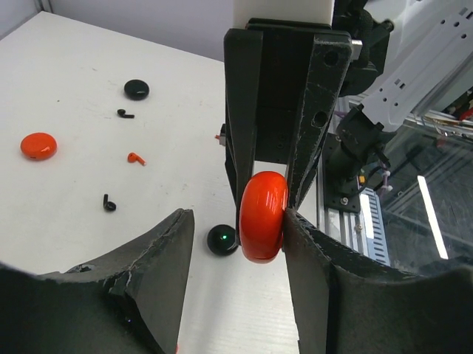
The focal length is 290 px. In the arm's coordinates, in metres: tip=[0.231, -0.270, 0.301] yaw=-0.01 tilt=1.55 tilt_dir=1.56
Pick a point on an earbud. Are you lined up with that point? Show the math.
Earbud: pixel (134, 158)
Going straight down, the gripper lands at: (237, 214)
Offset right in the image ≈ -0.134 m
Offset up in the image ≈ 0.255 m
Image right, in the arm's axes = (cos(yaw), sin(yaw)) = (cos(-0.01), sin(-0.01)) = (1.000, -0.010)
Image up, in the arm's axes = (-sin(yaw), cos(yaw)) = (0.010, 1.000)
Move = offset right × image right + offset up × image up = -0.134 × (1.000, -0.010) + 0.255 × (0.010, 1.000) = (-0.131, 0.256) m
New position = tip + move = (0.231, -0.270) + (-0.131, 0.256) = (0.100, -0.014) m
Length of the move = √((-0.131)² + 0.256²) = 0.288 m
Lined up (within 0.02 m)? 0.288 ≥ 0.02, so no
